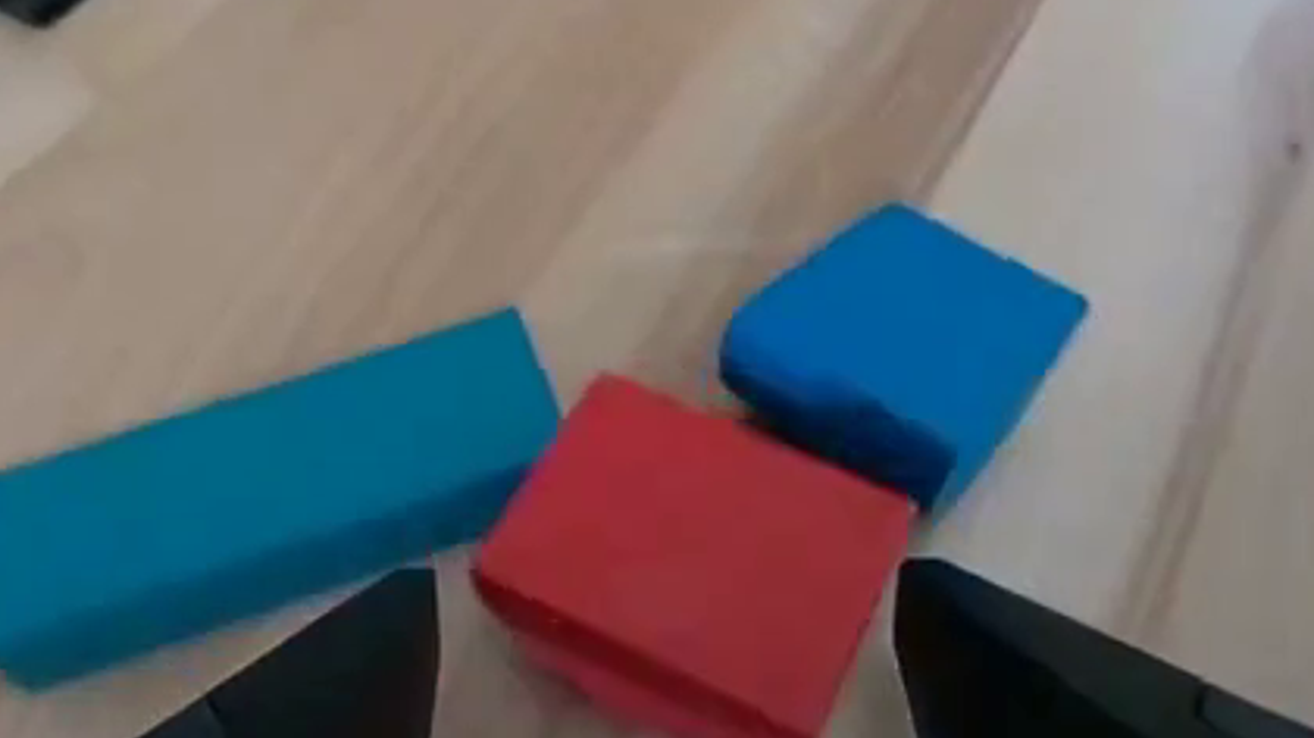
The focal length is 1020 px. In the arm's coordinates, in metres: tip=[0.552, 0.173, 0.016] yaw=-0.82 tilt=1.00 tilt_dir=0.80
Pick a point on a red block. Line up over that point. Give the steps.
Red block: pixel (689, 570)
Going straight down, the gripper lands at: (658, 607)
Gap right in the image ~ 0.004 m
Gap up in the image ~ 0.001 m
Image right, in the arm's axes = (cos(yaw), sin(yaw)) = (cos(-0.82), sin(-0.82)) = (0.682, -0.731)
Image up, in the arm's axes = (-sin(yaw), cos(yaw)) = (0.731, 0.682)
Move = gap right * image right + gap up * image up = 0.004 * (0.682, -0.731) + 0.001 * (0.731, 0.682) = (0.003, -0.002) m
New position = tip + move = (0.552, 0.173) + (0.003, -0.002) = (0.555, 0.171) m
Distance to move = sqrt(0.003**2 + (-0.002)**2) = 0.004 m
Lined up to begin with (within 0.02 m)? 0.004 < 0.02, so yes
